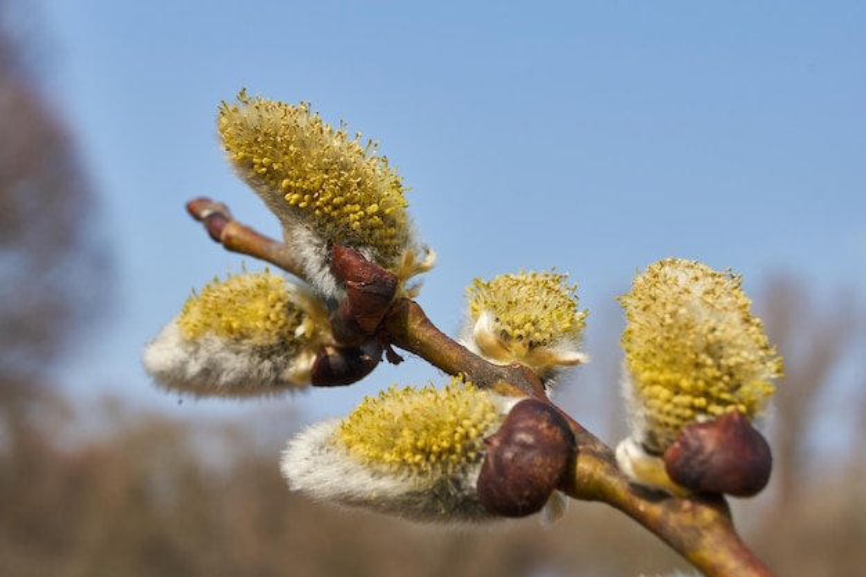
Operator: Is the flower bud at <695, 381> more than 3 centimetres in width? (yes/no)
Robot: No.
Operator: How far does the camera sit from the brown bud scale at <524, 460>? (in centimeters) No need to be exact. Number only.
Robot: 14
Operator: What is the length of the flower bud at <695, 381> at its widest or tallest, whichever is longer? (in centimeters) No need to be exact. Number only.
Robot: 2
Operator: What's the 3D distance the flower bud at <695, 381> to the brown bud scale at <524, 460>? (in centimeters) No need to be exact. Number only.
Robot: 2
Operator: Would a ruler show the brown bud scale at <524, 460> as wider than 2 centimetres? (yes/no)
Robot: No.
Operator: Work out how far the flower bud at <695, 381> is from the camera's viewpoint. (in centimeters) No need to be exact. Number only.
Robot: 14
